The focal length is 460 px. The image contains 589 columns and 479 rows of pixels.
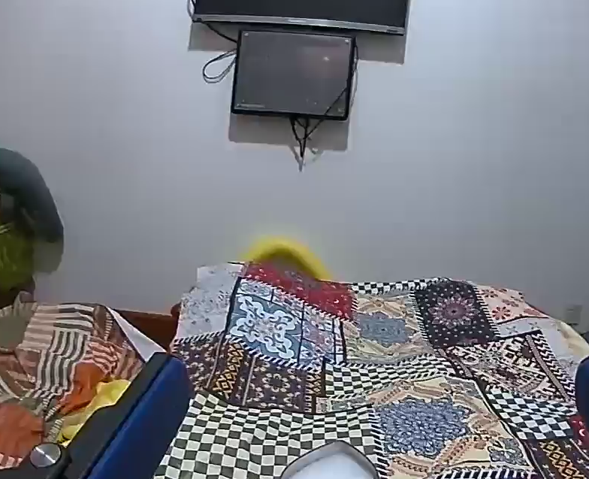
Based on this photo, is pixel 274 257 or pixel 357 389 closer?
pixel 357 389

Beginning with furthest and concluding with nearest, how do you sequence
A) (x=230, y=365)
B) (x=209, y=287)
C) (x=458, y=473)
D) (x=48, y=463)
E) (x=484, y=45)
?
1. (x=484, y=45)
2. (x=209, y=287)
3. (x=230, y=365)
4. (x=458, y=473)
5. (x=48, y=463)

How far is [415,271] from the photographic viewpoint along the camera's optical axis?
167.3 centimetres

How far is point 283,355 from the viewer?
743 mm

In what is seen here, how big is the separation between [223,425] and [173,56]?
1367 millimetres

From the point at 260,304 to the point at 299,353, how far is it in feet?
0.39

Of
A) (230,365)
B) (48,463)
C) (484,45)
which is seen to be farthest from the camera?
(484,45)

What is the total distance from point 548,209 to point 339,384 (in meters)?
1.31

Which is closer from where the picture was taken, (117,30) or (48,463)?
(48,463)

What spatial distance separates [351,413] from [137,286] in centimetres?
133.8

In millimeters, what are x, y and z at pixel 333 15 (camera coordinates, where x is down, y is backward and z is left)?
(-740, -1401, -105)

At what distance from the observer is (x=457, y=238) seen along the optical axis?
1.63m

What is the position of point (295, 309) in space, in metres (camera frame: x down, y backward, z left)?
(0.131, -0.867, 0.000)

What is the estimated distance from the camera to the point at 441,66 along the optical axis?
148.6 centimetres

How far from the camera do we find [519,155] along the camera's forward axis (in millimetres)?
1542

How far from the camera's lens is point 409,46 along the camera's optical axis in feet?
4.84

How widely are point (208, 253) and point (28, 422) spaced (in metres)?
1.04

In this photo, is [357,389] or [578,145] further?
[578,145]

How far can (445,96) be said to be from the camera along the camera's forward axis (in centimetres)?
151.1

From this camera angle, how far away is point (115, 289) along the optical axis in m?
1.75

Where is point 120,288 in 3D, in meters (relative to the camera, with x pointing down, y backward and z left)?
(0.193, -1.743, 0.699)

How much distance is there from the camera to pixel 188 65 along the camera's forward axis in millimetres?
1533

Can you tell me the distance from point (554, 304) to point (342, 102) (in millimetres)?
1190
